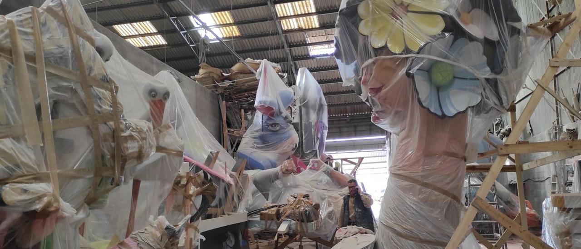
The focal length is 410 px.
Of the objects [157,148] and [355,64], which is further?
[355,64]

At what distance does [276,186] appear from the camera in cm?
744

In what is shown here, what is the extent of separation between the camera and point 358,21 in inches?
127

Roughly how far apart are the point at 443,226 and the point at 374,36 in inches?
56.9

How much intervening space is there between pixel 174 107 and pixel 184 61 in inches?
354

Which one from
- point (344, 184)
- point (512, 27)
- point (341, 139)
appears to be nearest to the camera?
point (512, 27)

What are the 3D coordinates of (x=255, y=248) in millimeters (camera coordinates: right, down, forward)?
(-560, 1975, 6535)

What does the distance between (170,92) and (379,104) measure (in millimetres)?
1748

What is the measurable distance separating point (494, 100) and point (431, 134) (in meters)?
0.54

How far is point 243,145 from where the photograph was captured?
27.0ft

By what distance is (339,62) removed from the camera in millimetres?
3648

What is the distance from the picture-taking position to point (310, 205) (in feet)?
20.1

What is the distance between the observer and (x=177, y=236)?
2881 mm

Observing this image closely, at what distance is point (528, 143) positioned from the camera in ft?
8.34

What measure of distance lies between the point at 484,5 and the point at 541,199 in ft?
27.2

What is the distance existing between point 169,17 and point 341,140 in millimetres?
8785

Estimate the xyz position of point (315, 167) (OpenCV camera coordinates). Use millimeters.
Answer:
(498, 857, 8117)

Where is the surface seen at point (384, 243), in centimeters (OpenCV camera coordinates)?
(70, 89, 306)

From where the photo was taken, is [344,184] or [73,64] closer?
[73,64]

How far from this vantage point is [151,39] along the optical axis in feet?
36.5

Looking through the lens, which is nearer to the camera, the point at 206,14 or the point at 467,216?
the point at 467,216

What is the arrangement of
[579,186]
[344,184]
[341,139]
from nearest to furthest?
[579,186] < [344,184] < [341,139]

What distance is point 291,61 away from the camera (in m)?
12.2
